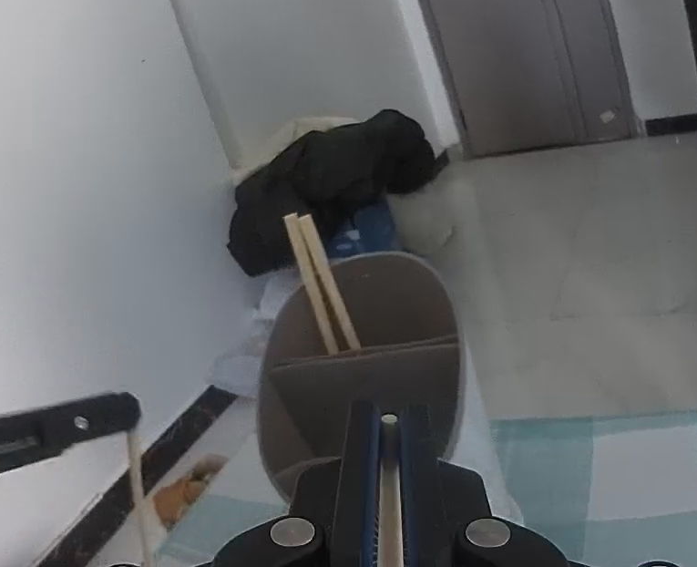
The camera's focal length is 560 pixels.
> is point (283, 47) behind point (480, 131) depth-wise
no
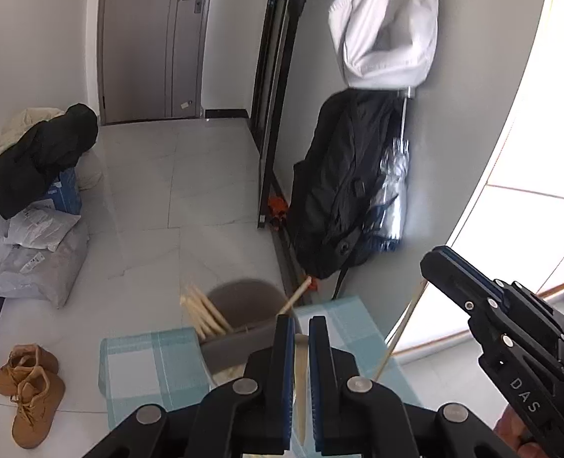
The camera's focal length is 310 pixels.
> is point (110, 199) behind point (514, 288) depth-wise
yes
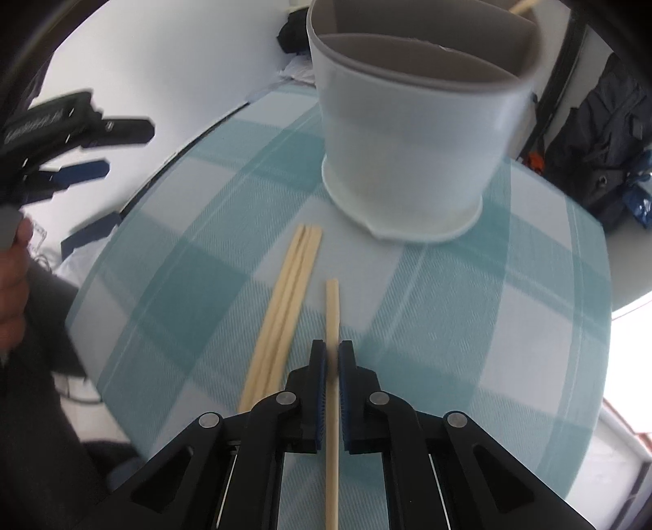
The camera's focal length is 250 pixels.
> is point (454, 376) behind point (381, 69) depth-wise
yes
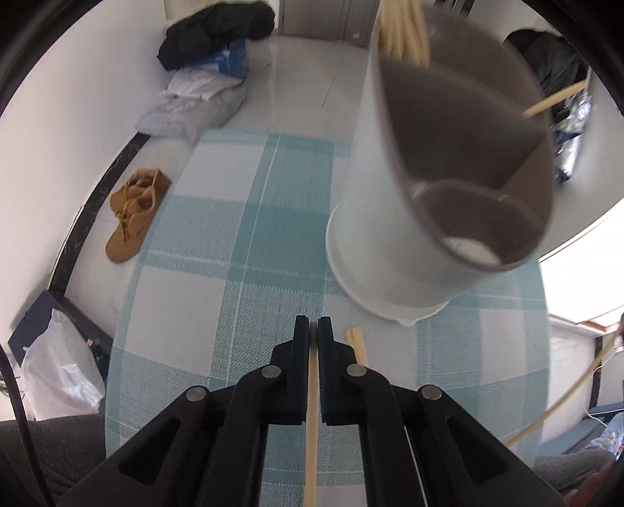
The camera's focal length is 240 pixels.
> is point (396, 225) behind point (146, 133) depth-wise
no
